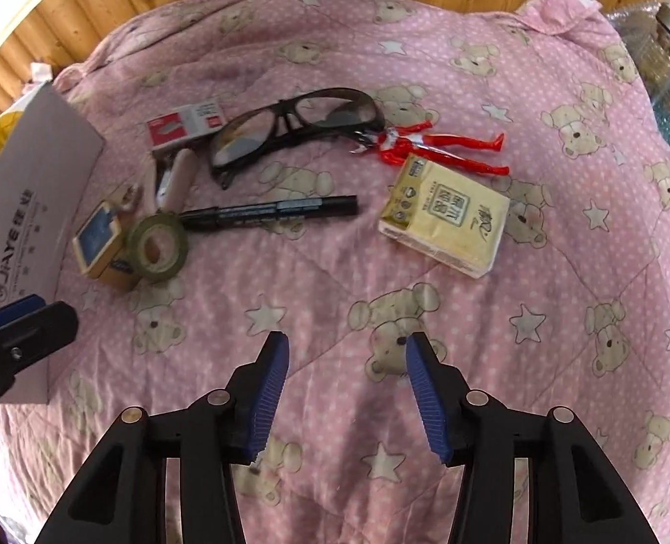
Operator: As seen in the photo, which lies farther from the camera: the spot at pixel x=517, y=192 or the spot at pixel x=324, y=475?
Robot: The farther one is the spot at pixel x=517, y=192.
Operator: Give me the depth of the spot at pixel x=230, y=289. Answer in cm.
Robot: Depth: 19.8 cm.
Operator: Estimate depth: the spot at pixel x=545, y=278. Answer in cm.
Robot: Around 17.8 cm.
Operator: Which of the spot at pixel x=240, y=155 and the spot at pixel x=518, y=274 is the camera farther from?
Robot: The farther one is the spot at pixel x=240, y=155.
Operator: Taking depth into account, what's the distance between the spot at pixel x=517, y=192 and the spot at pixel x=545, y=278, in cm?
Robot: 6.9 cm
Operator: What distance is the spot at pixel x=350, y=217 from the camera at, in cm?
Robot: The camera is 20.4 cm from the spot at pixel x=350, y=217.
